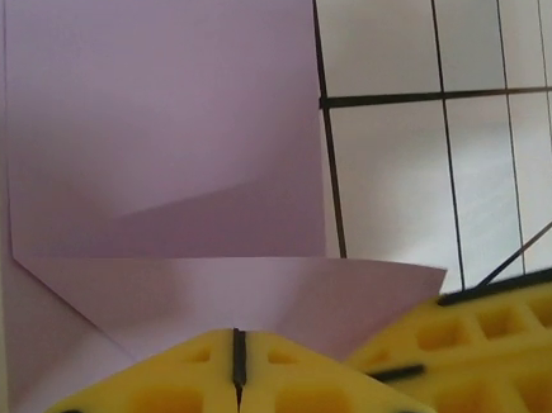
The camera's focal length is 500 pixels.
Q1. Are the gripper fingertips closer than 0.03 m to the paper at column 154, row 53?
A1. no

